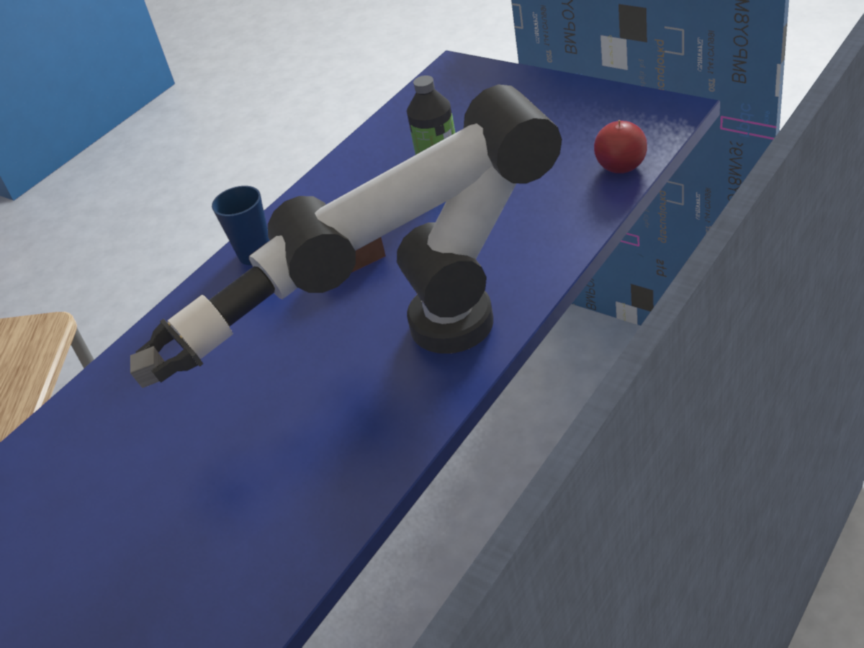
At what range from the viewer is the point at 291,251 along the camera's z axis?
1233 mm

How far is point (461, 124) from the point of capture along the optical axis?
1742mm

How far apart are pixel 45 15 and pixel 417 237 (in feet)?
8.090

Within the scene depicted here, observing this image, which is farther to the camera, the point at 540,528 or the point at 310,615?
the point at 310,615

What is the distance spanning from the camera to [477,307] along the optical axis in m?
1.349

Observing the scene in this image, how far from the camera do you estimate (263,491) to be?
4.021 feet

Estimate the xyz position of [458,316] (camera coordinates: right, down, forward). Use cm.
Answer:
(3.4, -1.0, 133.2)

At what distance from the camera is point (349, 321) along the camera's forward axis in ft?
4.667

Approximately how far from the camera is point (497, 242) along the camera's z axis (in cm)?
149.7

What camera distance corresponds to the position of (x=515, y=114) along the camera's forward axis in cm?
119.0

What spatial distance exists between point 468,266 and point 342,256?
15.3 centimetres

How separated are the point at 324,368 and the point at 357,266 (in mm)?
198

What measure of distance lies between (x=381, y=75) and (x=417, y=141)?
2086 mm

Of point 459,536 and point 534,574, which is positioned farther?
point 459,536

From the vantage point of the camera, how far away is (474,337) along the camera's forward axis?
1.332 meters

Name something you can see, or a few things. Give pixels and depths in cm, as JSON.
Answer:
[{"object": "cup", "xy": [244, 224], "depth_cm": 149.1}]

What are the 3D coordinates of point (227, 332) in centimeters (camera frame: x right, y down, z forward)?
(-24.3, 1.0, 123.3)

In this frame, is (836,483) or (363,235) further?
(836,483)
